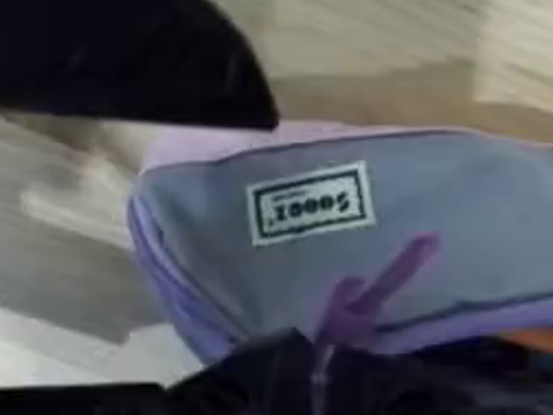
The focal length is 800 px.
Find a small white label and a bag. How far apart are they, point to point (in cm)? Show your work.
Small white label: at (312, 203), depth ~ 25.1 cm
Bag: at (415, 242), depth ~ 23.8 cm
Difference across the image ~ 3.3 cm
Depth difference = 25.1 - 23.8 = 1.3 cm
Straight-line distance = sqrt(difference across the image**2 + depth difference**2) = sqrt(3.3**2 + 1.3**2) = 3.5 cm
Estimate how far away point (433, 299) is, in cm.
22.9
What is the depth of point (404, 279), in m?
0.23
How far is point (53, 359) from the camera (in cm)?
33.8
